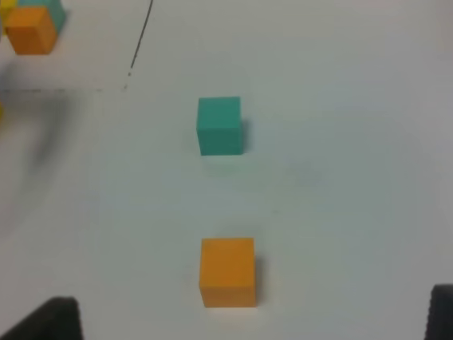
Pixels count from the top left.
Prompt: Camera-wise, the orange cube or the template, which is closer?
Response: orange cube

Prompt: I need the width of the orange cube. (Unit: inches) Leave out the unit.
Response: 1.6

